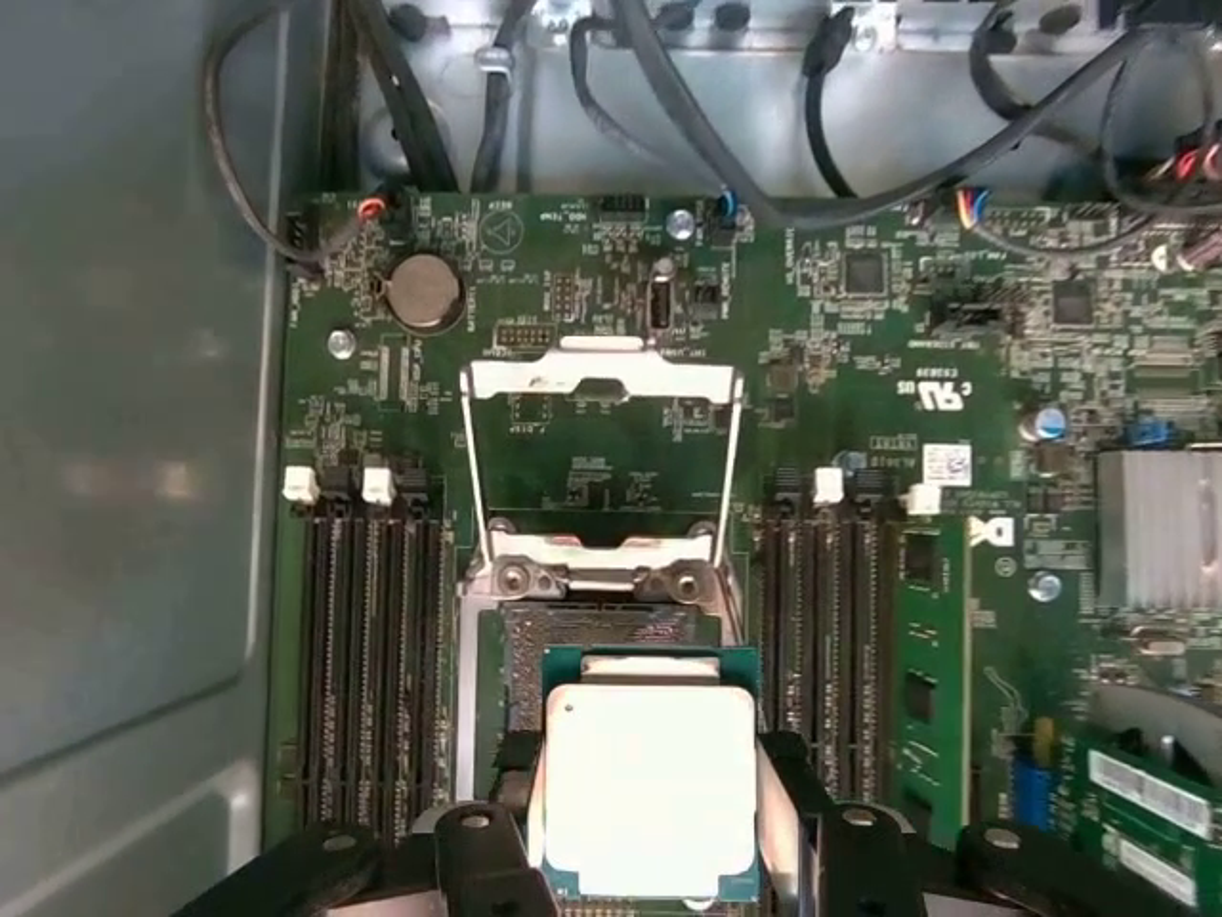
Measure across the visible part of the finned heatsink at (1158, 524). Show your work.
True size ≈ 4.0 cm
Endpoints: (1158, 451), (1158, 608)
Apparent size = 608 - 451 = 157 px
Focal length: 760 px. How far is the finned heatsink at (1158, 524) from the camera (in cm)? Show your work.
Distance from the camera = focal length × true size / apparent size = 760 × 4.0 / 157 = 19.4 cm
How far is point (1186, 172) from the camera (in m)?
0.20
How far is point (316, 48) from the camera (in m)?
0.23
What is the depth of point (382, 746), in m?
0.20
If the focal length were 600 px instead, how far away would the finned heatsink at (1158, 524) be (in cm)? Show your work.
Distance from the camera = focal length × true size / apparent size = 600 × 4.0 / 157 = 15.3 cm
